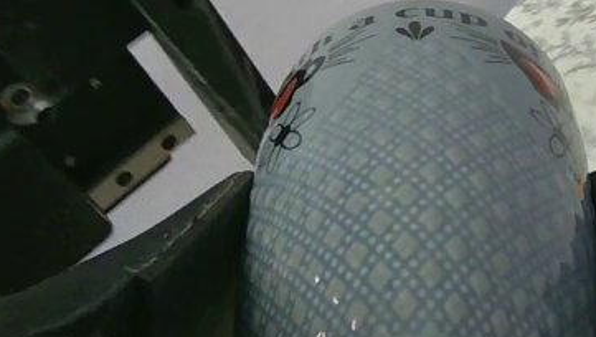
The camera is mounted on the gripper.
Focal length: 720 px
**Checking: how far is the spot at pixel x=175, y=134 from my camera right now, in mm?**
approx. 272mm

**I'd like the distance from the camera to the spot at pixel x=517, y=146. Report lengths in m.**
approx. 0.109m

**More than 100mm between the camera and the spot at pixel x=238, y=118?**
yes

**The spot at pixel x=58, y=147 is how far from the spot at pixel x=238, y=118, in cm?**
approx. 7.1cm

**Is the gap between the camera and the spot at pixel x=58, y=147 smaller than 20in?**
yes

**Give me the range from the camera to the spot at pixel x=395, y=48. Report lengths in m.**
approx. 0.125m

